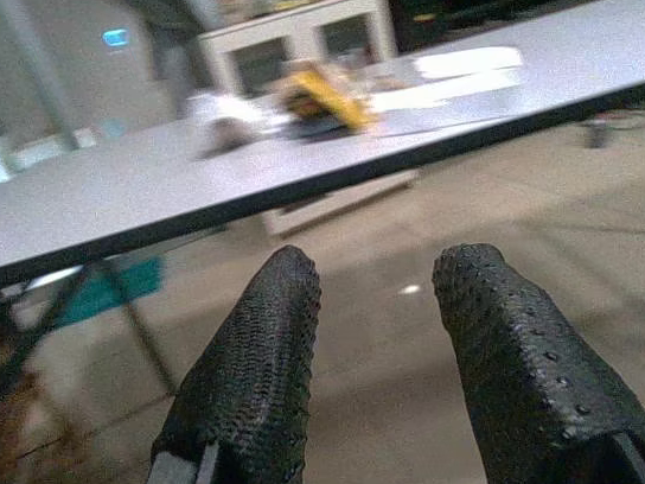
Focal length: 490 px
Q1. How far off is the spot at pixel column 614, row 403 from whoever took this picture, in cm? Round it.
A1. about 6cm

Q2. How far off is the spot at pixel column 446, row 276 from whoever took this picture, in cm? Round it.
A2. about 9cm

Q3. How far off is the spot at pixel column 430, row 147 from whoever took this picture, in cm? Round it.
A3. about 48cm

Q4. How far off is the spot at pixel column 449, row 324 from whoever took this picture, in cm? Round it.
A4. about 9cm

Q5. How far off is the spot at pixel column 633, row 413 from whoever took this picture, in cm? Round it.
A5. about 5cm

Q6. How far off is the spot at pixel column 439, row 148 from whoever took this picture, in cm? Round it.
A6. about 48cm

